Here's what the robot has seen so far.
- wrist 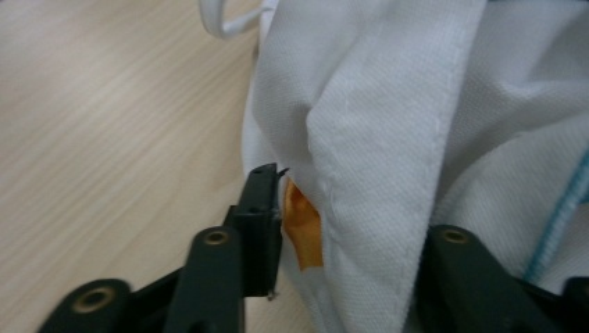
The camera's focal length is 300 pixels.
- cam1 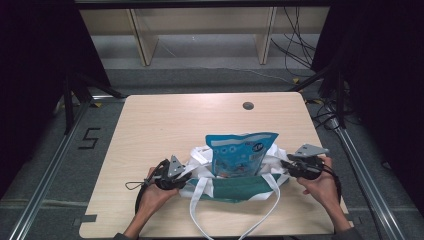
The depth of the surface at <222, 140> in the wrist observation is sixteen centimetres.
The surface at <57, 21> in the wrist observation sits twenty-seven centimetres from the camera.
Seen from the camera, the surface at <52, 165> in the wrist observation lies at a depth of eighteen centimetres.
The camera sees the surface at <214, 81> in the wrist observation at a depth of nineteen centimetres.
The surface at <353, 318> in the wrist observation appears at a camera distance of seven centimetres.
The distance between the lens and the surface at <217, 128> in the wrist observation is seventeen centimetres.
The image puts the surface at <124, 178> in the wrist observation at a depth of sixteen centimetres.
